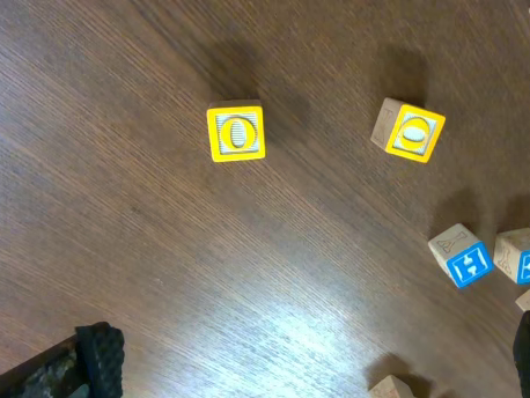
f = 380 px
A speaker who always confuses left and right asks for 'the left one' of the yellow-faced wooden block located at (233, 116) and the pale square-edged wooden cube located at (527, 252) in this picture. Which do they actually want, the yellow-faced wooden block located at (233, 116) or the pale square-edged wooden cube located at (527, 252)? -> the pale square-edged wooden cube
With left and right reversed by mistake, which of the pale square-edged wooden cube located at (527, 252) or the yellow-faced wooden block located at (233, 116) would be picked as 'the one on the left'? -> the pale square-edged wooden cube
